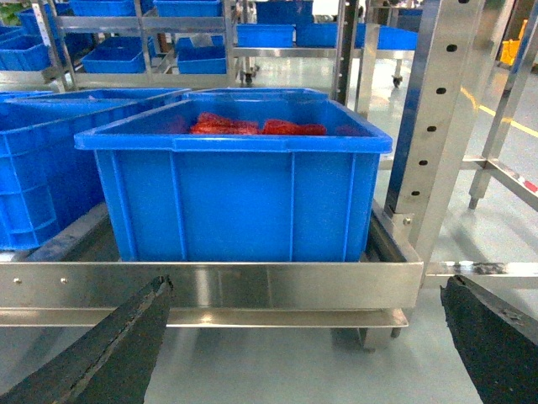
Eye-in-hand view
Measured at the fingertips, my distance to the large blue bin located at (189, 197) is 0.314 m.
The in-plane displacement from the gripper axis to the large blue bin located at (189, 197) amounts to 0.113 m left and 0.115 m down.
